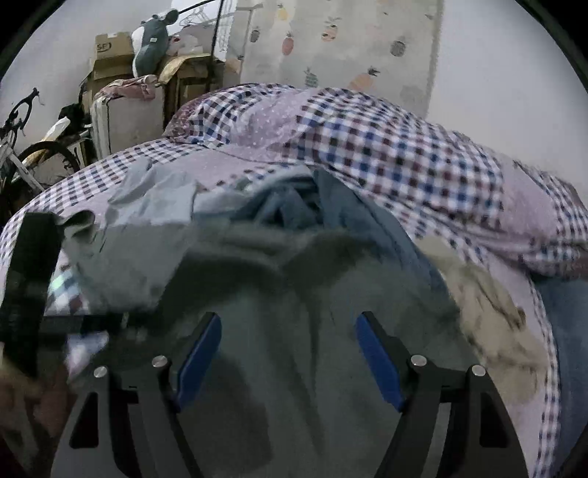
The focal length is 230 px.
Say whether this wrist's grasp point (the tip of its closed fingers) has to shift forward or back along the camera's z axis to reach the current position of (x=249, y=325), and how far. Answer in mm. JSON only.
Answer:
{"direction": "forward", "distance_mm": 65}

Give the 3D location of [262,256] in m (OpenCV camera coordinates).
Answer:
(-0.026, 0.001, 0.217)

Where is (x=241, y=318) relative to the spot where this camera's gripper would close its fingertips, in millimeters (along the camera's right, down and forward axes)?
(-45, 20, 67)

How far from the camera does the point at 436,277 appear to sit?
0.763ft

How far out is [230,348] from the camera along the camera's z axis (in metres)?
0.184

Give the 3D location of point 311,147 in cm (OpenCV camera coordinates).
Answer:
(6.3, -31.6, 60.5)

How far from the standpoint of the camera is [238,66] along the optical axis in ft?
3.401

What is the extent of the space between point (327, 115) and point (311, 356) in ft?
2.094

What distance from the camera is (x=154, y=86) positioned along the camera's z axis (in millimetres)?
810

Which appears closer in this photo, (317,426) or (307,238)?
(317,426)

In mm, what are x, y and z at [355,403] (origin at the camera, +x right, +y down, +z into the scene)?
(59, 134, 167)

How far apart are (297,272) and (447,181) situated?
52.8cm

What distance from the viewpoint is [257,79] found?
1.052 metres

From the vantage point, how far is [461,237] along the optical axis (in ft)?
1.616

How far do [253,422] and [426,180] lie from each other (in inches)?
24.90

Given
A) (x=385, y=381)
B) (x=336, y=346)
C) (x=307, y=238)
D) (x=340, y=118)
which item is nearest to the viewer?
(x=385, y=381)

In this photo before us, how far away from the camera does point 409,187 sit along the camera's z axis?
538 millimetres

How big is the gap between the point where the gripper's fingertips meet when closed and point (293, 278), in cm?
9.0

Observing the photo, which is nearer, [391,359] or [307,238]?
[391,359]

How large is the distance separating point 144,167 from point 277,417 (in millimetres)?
574

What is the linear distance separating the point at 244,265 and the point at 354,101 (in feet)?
2.342

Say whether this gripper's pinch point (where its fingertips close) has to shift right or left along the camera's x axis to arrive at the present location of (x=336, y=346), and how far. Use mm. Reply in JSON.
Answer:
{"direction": "right", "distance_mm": 42}

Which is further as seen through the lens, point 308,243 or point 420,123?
point 420,123

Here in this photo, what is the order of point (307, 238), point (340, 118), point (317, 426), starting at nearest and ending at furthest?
point (317, 426) → point (307, 238) → point (340, 118)

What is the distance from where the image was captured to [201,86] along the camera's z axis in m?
1.019

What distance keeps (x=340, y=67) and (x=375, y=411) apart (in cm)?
126.9

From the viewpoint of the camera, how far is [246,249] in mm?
214
